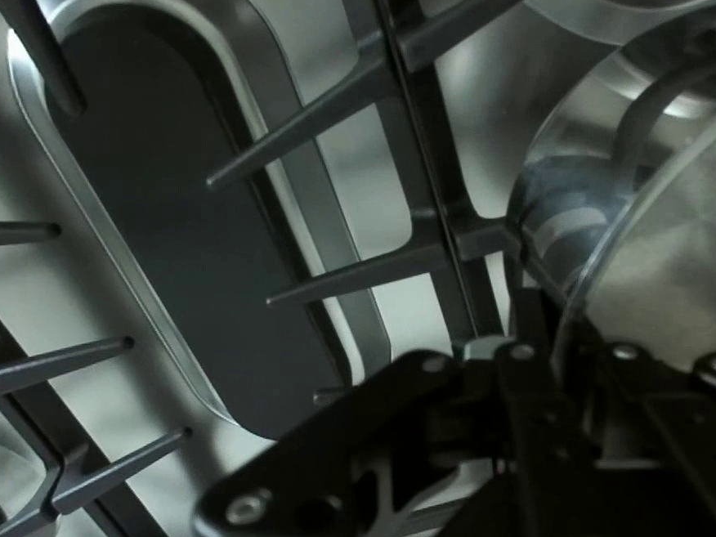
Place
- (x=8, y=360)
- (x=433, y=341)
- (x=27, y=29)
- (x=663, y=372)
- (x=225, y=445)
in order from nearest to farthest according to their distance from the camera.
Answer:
(x=663, y=372) → (x=27, y=29) → (x=8, y=360) → (x=433, y=341) → (x=225, y=445)

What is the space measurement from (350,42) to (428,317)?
150 millimetres

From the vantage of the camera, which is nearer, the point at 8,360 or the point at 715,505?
the point at 715,505

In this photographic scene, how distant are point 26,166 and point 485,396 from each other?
0.869 ft

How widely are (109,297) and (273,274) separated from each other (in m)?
0.104

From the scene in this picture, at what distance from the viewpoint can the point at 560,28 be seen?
0.234 meters

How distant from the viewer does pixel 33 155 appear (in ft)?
0.973

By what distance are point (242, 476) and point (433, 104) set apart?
0.168 meters

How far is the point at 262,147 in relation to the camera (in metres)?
0.215

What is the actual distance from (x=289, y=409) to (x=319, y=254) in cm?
8.8

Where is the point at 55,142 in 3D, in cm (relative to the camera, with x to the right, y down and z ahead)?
(-13.4, -5.6, 28.5)

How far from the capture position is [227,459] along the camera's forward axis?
1.419ft

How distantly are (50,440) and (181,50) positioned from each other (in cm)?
19.7

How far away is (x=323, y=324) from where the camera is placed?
0.310 m

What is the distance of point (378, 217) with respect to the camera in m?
0.300

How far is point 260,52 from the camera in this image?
0.264 meters

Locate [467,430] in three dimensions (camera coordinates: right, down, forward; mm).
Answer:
(22, 33, 120)

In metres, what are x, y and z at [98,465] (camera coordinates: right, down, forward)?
(-0.127, 0.098, 0.315)

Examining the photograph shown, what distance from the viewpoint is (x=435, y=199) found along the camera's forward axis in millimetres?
246

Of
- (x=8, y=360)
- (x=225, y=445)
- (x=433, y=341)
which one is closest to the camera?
(x=8, y=360)

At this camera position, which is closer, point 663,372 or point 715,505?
point 715,505

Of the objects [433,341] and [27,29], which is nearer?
[27,29]

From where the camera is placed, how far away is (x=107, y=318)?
0.343 m
